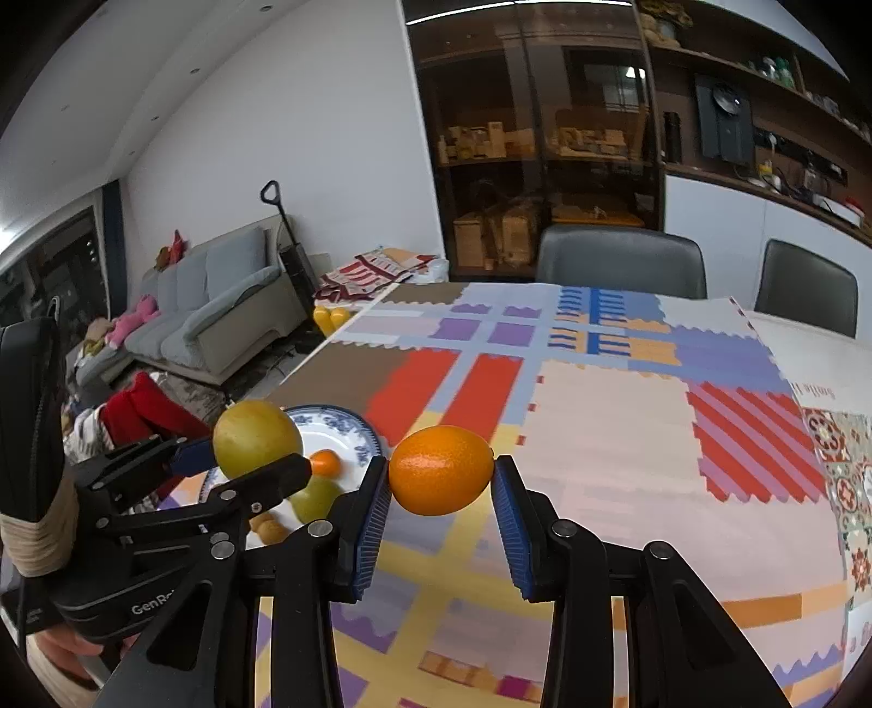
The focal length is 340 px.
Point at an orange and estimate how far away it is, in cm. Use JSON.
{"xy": [440, 468], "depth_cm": 10.4}
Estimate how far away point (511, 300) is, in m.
0.566
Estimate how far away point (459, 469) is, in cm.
10.4
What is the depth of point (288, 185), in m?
1.665
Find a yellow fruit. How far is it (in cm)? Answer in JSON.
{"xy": [255, 433], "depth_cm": 14.3}
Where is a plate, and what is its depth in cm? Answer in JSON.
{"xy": [334, 428], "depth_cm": 35.3}
